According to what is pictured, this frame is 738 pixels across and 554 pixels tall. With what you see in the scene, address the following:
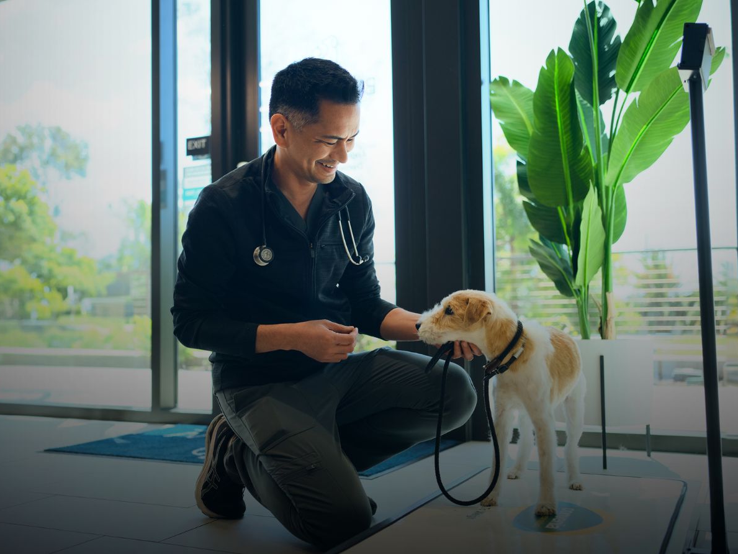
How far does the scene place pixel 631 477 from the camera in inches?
85.8

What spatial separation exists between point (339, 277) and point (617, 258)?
1.37m

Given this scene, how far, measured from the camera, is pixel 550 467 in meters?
1.67

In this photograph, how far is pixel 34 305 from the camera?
4.15m

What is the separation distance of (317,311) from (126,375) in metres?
2.31

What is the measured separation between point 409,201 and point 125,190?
1644 millimetres

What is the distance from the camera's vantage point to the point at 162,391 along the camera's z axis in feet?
12.1

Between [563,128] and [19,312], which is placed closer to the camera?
[563,128]

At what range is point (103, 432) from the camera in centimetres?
340

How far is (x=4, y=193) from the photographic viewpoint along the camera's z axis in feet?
13.9

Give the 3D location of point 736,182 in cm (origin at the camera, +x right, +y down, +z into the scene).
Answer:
(130, -34, 274)

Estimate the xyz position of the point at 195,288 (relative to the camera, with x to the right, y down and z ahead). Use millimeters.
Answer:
(-419, 28, 1774)

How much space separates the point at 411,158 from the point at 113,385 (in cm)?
201

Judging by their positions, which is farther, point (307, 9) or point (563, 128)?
point (307, 9)

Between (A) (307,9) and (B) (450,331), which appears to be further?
(A) (307,9)

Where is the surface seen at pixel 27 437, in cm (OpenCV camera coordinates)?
(-154, 72, 328)

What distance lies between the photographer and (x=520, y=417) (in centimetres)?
196

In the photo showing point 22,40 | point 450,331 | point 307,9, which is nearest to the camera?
point 450,331

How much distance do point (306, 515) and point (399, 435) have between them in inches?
17.1

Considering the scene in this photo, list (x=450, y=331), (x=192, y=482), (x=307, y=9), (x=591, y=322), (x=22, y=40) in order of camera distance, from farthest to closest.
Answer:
1. (x=22, y=40)
2. (x=307, y=9)
3. (x=591, y=322)
4. (x=192, y=482)
5. (x=450, y=331)

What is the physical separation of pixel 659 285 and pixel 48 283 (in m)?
3.17

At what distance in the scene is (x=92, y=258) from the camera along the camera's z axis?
4006mm

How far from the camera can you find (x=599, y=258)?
262 cm
